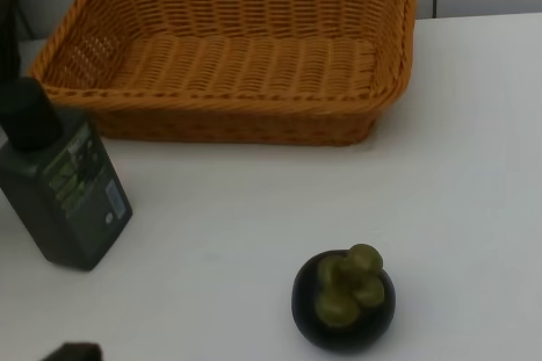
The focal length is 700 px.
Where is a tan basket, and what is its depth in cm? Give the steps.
Location: (239, 128)
Endpoints: (36, 56), (412, 56)
Span in pixels = 412 - 36 = 376 px
Real span ≈ 32.0 cm
Depth = focal length · real span / span in pixels = 700 · 32.0 / 376 = 59.6 cm
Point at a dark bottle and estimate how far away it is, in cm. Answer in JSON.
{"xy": [63, 188], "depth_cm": 44.5}
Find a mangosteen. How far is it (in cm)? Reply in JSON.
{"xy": [344, 298], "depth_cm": 40.4}
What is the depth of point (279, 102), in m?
0.513
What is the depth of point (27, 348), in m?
0.457
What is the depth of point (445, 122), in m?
0.577
